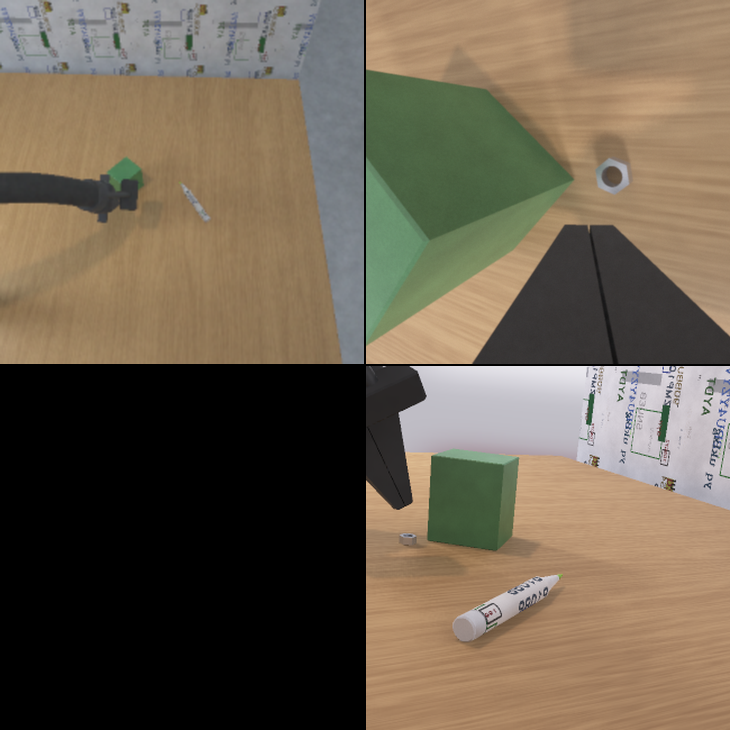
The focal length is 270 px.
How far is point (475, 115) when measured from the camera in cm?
11.1

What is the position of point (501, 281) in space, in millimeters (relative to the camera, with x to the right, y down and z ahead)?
(-27, 57, 159)

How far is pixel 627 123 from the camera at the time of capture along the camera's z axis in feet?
0.352

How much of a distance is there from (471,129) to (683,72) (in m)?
0.079

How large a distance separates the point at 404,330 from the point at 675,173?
0.237m

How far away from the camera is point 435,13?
0.481 feet

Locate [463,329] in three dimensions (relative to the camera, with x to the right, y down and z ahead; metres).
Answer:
(-0.055, 0.098, 0.184)

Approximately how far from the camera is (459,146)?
9.0 cm

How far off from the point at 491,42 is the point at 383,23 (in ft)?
0.278

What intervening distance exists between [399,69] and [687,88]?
0.528ft

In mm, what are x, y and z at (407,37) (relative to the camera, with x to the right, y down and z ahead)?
(-81, -83, 161)

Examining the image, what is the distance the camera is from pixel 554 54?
117 millimetres

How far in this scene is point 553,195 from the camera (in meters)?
0.115

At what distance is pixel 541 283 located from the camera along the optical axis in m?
0.061

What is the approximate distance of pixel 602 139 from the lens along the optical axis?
11.4cm

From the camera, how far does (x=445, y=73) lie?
15.1 centimetres
